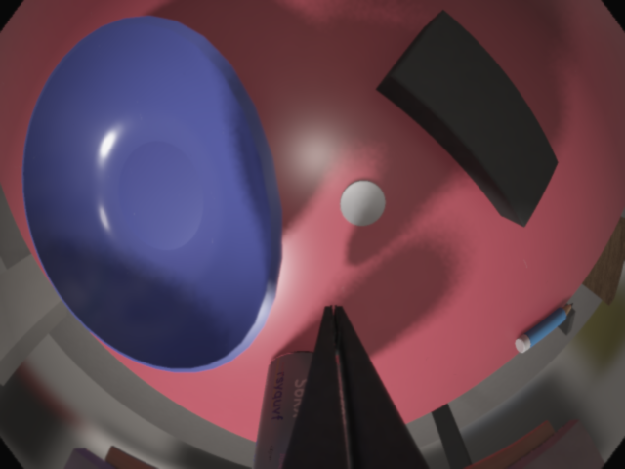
**Left or right of the gripper: point (420, 187)?**
Should be right.

**my fingertips and the bowl @ (154, 195): how far apart?**
4.2 inches away.

**To point my fingers straight at the marker @ (542, 328), up or down in my image?**
The gripper should go down.

**remaining TCP advance to the coin @ (362, 202)?**
1.0 inches along the approach axis.

**Point (321, 44) closer than 3 inches to the fingertips? (yes/no)**
No.

**gripper has to go left to reach the can @ (282, 407)? (yes/no)**
Yes.

**Which horizontal and vertical shift centers the end effector on the coin @ (362, 202)?**
Move the gripper 0.6 inches to the right and 1.7 inches up.

